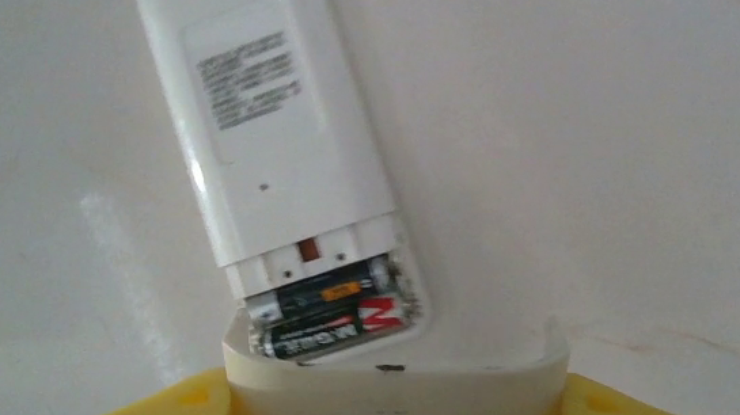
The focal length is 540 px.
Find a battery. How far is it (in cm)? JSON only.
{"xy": [370, 277], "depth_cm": 14.8}
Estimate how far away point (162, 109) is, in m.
0.166
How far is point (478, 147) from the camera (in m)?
0.159
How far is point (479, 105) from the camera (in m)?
0.159
